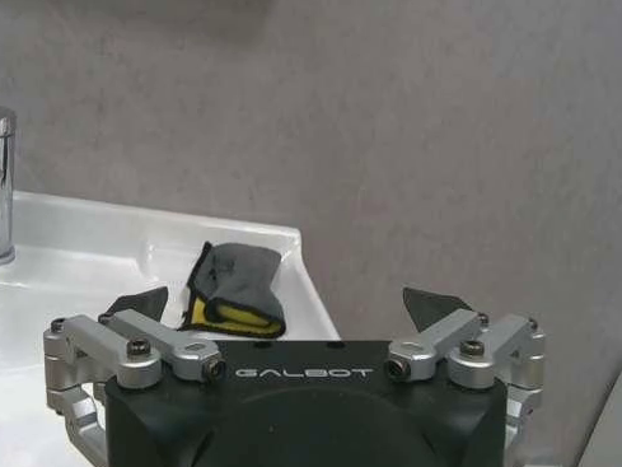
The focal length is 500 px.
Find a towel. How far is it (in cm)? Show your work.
Location: (238, 288)
Endpoints: (187, 283), (275, 293)
Size in pixels = √((275 − 187)² + (293 − 283)²) = 89 px
True size ≈ 10.9 cm
Distance = focal length × true size ÷ size in pixels = 500 × 10.9 ÷ 89 = 61.2 cm
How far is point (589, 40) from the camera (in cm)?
69.9
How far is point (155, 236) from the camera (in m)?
0.667
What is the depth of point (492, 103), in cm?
70.9
